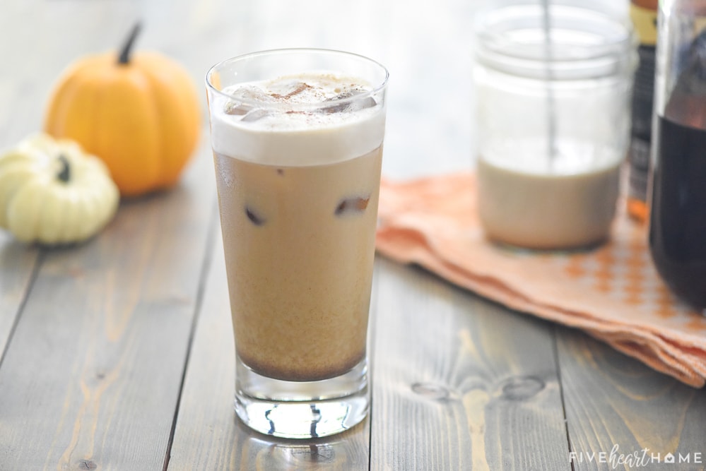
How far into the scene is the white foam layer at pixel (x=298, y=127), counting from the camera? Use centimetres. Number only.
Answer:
55.4
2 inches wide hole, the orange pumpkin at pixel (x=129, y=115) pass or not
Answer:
Nope
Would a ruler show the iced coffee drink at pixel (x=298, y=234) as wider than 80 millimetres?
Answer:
Nope
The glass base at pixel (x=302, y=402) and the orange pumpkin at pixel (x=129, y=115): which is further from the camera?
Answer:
orange pumpkin
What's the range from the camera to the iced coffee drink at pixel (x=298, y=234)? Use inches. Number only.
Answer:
22.5
